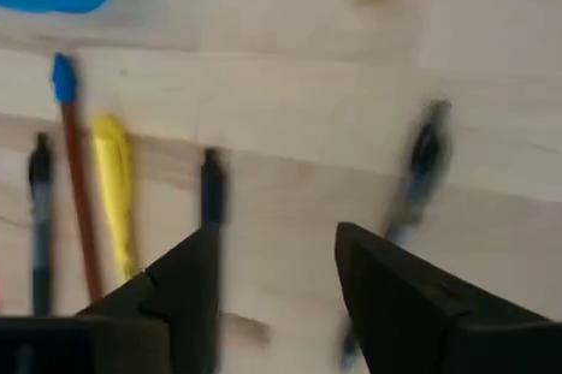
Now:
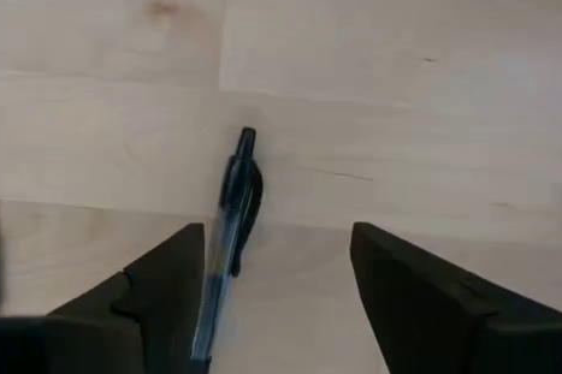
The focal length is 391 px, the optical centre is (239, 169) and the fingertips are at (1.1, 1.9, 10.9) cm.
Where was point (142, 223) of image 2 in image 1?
[340, 175]
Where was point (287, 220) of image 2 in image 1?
[468, 184]
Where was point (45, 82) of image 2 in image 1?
[273, 61]
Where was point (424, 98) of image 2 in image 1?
out of view
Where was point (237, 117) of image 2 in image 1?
[430, 90]
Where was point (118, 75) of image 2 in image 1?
[329, 55]
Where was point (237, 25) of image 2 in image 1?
[436, 10]
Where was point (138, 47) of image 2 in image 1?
[347, 32]
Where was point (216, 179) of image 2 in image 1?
[408, 143]
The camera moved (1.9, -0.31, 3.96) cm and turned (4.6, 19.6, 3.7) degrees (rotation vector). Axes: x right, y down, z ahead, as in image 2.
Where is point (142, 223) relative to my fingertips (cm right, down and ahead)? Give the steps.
In image 1: (340, 175)
Lens distortion: small
Without the rotation = (340, 175) rotated by (-4.6, -19.6, -3.7) degrees = (205, 204)
Shift in x = 205 − 142 = 63 px
Pixels from centre = 205 − 239 = -34 px
Depth = (focal length × move right − pixels from centre × move ahead) ÷ shift = (391 × 1.9 − (-34) × 3.96) ÷ 63 = (742.9 − (-134.64)) ÷ 63 = 877.54 ÷ 63 = 13.9 cm
Right of the camera = (x − centre x) × depth ÷ focal length = (142 − 239) × 13.9 ÷ 391 = -3.4 cm
Down from the camera = (y − centre y) × depth ÷ focal length = (223 − 169) × 13.9 ÷ 391 = 1.9 cm
From the fingertips = (right, down, depth) − fingertips = (-3.4, 1.9, 13.9) − (1.1, 1.9, 10.9) = (-4.5, 0.0, 3.0) cm
Between the fingers? no
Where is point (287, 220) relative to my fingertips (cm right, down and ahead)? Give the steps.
In image 1: (468, 184)
Lens distortion: small, but there's too little parallax to triangulate reliably
Depth ≈ 14.4 cm
Right of the camera = (x − centre x) × depth ÷ focal length = (287 − 239) × 14.4 ÷ 391 = 1.8 cm
Down from the camera = (y − centre y) × depth ÷ focal length = (220 − 169) × 14.4 ÷ 391 = 1.9 cm
From the fingertips = (right, down, depth) − fingertips = (1.8, 1.9, 14.4) − (1.1, 1.9, 10.9) = (0.7, 0.0, 3.5) cm
Between the fingers? no
